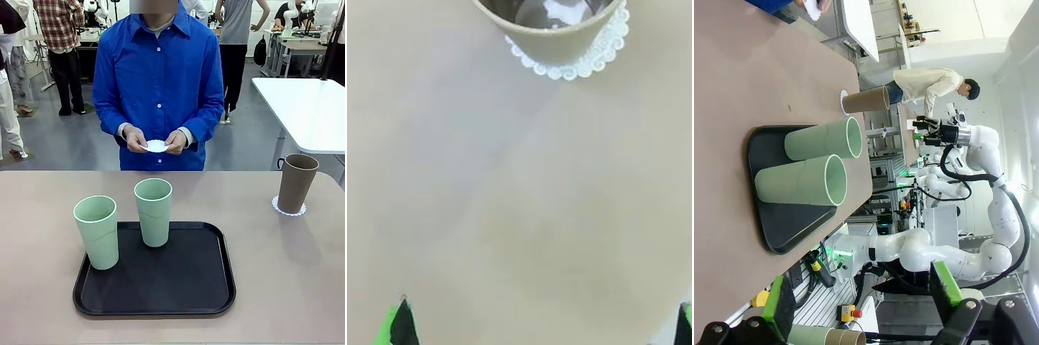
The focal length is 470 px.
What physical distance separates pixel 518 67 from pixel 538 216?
0.118m

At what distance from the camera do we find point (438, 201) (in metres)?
0.380

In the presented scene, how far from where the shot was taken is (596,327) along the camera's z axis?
0.374 metres

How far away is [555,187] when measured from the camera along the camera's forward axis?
0.369 meters

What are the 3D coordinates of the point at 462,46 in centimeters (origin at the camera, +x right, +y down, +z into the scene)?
(-4.6, -10.0, 36.9)

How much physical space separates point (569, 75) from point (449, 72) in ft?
0.312

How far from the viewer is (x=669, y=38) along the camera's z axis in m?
0.350

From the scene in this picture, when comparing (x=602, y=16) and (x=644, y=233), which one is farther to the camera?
(x=644, y=233)

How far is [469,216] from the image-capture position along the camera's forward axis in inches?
14.90

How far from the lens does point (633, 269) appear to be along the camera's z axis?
367 mm

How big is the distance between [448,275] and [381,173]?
101 millimetres

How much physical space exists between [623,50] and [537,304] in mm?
215

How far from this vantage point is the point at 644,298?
14.46 inches

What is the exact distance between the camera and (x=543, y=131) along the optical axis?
366mm

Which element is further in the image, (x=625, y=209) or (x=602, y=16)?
(x=625, y=209)

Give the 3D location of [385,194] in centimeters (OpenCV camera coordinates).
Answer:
(-11.2, 1.7, 38.5)

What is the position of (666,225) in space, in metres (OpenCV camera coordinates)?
(0.116, 0.042, 0.361)

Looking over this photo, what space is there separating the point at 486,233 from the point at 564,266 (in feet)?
0.223

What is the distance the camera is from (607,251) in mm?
368

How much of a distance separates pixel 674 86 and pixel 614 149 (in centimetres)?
6.9

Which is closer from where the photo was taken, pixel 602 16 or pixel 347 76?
pixel 602 16
